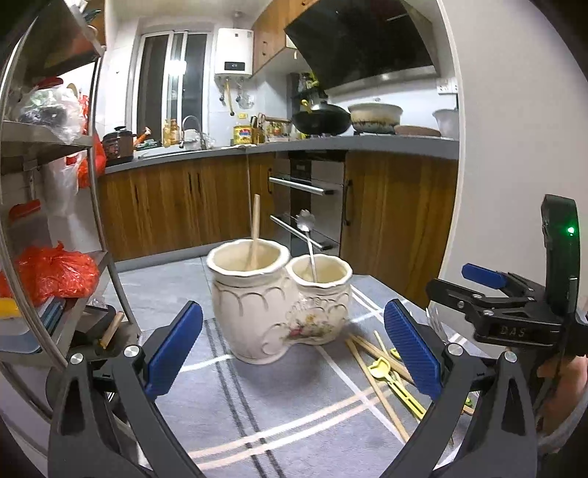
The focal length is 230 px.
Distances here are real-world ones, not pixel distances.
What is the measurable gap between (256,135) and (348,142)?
146.5 centimetres

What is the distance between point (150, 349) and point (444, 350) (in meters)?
0.111

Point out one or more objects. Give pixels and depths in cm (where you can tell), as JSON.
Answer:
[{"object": "metal spoon", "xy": [308, 238]}, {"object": "wooden stick", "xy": [254, 231]}, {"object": "grey cloth", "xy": [257, 404], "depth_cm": 19.2}, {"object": "double ceramic holder", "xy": [279, 297], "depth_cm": 21.7}]

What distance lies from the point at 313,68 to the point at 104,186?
5.458ft

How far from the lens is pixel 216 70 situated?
150.6 cm

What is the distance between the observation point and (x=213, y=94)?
5.668ft

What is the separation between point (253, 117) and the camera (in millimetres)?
1810

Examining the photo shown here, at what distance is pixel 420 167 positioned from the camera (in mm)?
448

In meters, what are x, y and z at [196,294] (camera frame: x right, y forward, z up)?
(-0.552, 1.222, -0.310)

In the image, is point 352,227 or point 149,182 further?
point 149,182

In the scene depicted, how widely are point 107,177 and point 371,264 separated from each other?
1649mm

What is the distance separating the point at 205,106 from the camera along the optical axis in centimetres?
175.8

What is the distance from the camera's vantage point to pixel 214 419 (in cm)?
16.8

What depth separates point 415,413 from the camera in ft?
0.514

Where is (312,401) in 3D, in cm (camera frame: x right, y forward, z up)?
(2.3, 19.7, -17.0)

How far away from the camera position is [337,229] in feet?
2.626

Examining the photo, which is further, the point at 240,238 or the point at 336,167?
the point at 240,238

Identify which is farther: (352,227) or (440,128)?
(352,227)
